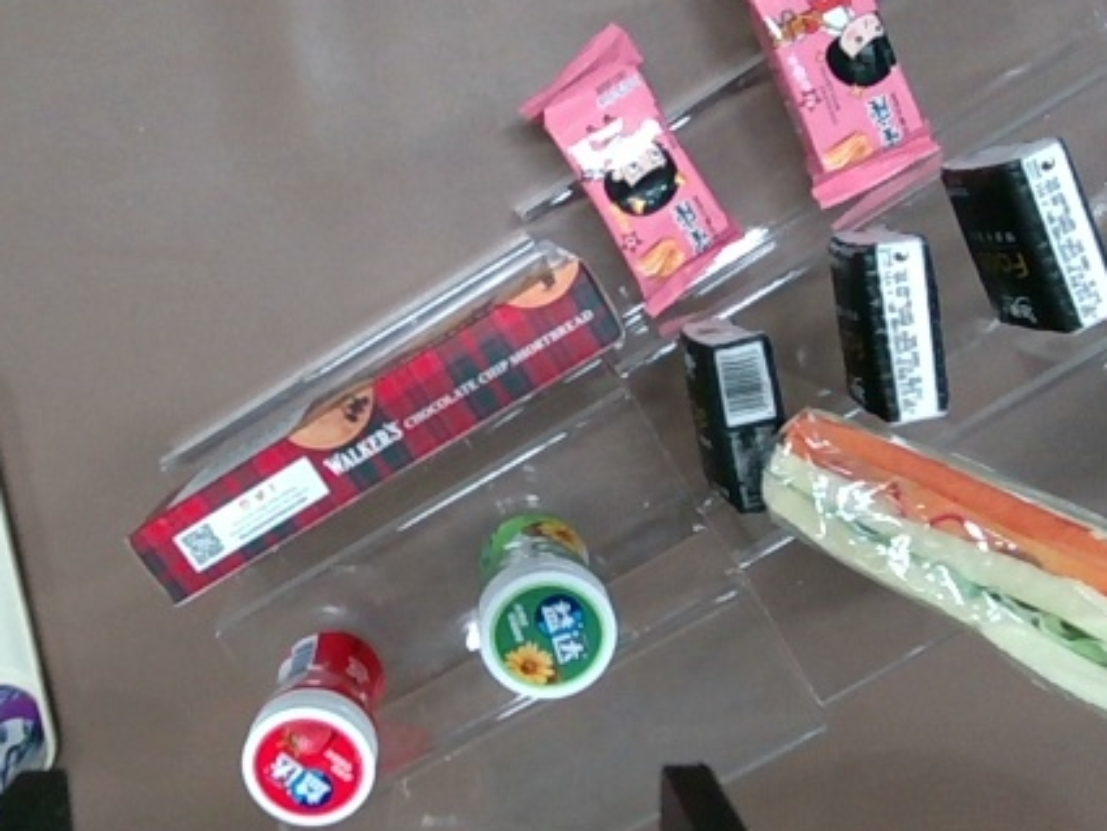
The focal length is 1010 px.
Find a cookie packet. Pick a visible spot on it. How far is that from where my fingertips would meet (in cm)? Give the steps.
Where the fingertips would meet: pixel (375, 776), depth ≈ 15.5 cm
Cookie packet: pixel (597, 110), depth ≈ 45.5 cm
Ahead = object depth − fingertip depth = 45.5 − 15.5 = 30.0 cm
Right of the fingertips ≈ 8.2 cm
Down from the fingertips ≈ -19.9 cm
Total distance = √(ahead² + right² + down²) = √(30.0² + 8.2² + (-19.9)²) = 36.9 cm
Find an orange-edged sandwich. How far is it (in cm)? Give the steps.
Pixel: (1079, 600)
Edge pixels: (955, 619), (1013, 491)
Apparent size = √((1013 − 955)² + (619 − 491)²) = 141 px
Actual size ≈ 4.8 cm
Depth = focal length × actual size / apparent size = 1010 × 4.8 / 141 = 34.4 cm
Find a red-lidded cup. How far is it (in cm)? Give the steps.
Pixel: (308, 756)
Edge pixels: (253, 722), (375, 733)
Apparent size = √((375 − 253)² + (733 − 722)²) = 122 px
Actual size ≈ 5.0 cm
Depth = focal length × actual size / apparent size = 1010 × 5.0 / 122 = 41.4 cm
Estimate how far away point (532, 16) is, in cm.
51.2
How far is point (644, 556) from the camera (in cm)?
55.1
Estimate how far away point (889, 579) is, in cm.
35.6
